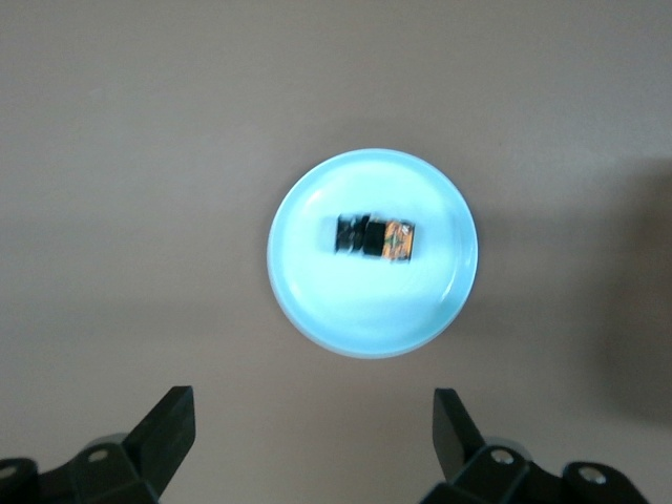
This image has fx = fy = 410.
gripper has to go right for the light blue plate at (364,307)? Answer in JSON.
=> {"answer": true}
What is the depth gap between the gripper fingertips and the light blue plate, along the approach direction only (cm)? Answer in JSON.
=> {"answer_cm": 22}
